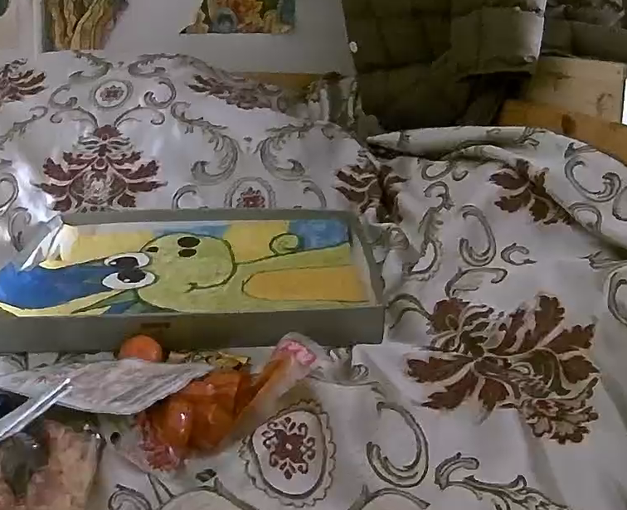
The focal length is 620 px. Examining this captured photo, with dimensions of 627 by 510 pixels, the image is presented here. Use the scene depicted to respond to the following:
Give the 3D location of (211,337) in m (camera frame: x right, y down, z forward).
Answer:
(-0.081, 0.066, 0.484)

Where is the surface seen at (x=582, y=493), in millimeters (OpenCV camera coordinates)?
(158, 126, 309)

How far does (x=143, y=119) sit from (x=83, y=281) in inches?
12.89

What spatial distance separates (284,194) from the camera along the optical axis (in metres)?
0.78

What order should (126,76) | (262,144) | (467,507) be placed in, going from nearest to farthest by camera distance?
1. (467,507)
2. (262,144)
3. (126,76)

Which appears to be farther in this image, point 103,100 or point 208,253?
point 103,100

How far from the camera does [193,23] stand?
4.028 ft

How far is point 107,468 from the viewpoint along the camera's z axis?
0.34 m

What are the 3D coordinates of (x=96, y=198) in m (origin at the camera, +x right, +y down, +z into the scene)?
(-0.268, -0.078, 0.742)

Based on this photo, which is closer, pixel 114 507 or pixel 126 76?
pixel 114 507

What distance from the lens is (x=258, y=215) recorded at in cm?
71.6

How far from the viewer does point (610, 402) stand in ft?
1.20

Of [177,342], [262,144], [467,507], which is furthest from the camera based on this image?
[262,144]

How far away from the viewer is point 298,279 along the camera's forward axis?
0.61m

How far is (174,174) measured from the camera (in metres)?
0.79

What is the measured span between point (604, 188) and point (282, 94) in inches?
28.92

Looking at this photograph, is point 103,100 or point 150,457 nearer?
point 150,457

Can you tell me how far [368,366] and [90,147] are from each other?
0.54 meters

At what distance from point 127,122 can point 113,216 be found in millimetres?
193

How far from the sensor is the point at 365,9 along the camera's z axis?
3.229ft

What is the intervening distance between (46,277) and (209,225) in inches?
7.79

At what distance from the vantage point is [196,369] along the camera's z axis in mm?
409

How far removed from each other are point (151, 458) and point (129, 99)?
65.1cm
